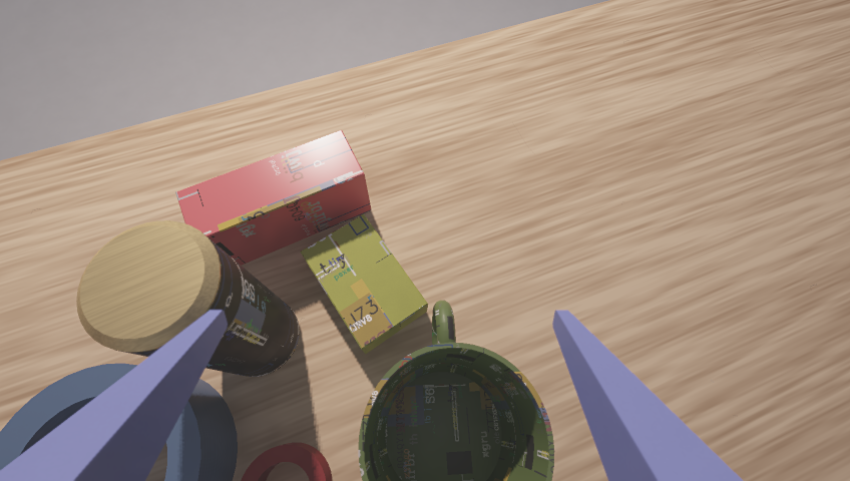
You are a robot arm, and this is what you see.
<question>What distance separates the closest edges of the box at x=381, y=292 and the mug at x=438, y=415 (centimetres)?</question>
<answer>1.1 centimetres.</answer>
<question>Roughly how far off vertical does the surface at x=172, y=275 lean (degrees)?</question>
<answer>90 degrees.</answer>
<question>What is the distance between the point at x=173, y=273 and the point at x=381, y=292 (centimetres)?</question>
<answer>13.3 centimetres.</answer>
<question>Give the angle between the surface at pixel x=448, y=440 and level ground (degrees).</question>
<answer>0 degrees.</answer>
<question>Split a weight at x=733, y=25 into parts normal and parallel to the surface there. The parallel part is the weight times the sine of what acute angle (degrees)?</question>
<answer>0 degrees.</answer>
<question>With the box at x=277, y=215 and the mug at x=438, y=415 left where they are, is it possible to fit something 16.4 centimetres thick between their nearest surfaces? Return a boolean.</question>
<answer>False</answer>
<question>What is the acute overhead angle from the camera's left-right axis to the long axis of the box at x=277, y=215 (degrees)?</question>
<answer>27 degrees.</answer>
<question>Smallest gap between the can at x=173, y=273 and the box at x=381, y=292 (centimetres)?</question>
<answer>2.5 centimetres.</answer>
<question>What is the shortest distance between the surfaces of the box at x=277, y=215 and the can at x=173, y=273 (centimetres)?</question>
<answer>2.9 centimetres.</answer>
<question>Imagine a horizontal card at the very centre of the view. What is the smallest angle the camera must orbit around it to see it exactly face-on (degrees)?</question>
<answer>23 degrees.</answer>
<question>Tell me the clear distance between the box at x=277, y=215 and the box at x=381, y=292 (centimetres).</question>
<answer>1.1 centimetres.</answer>
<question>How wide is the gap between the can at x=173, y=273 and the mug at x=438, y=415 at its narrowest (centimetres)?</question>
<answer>6.6 centimetres.</answer>
